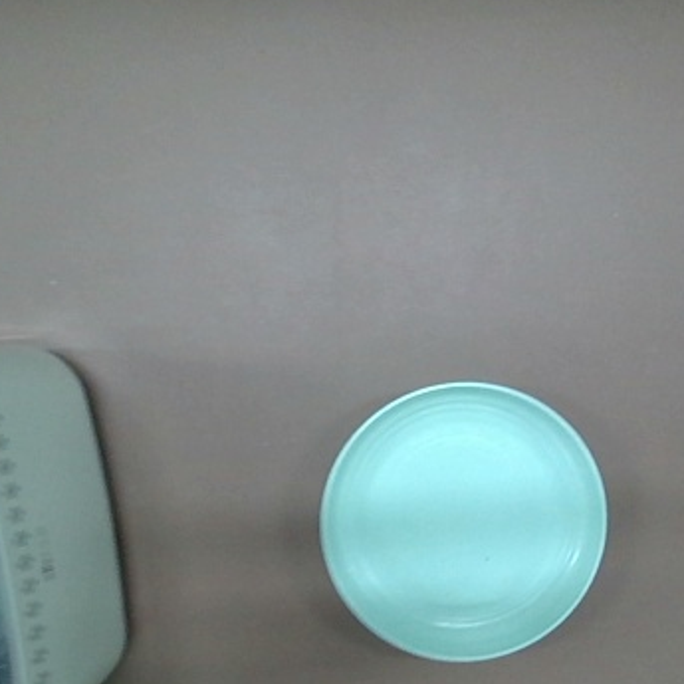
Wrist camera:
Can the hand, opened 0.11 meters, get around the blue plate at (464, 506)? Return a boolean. False
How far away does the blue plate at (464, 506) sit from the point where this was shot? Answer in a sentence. The estimated depth of the blue plate at (464, 506) from the camera is 0.553 meters.
